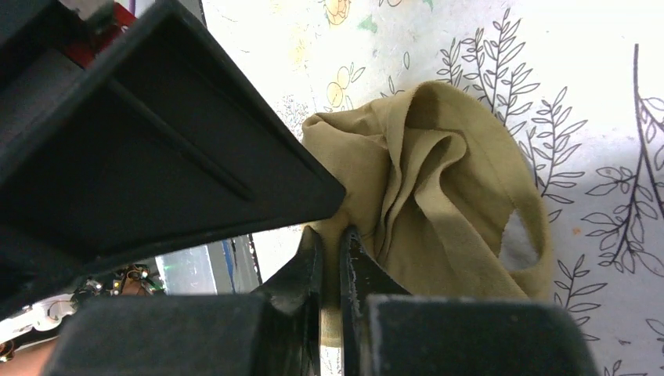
The distance separating the olive-tan underwear located at (439, 188) from the fingertips is 0.055 m.
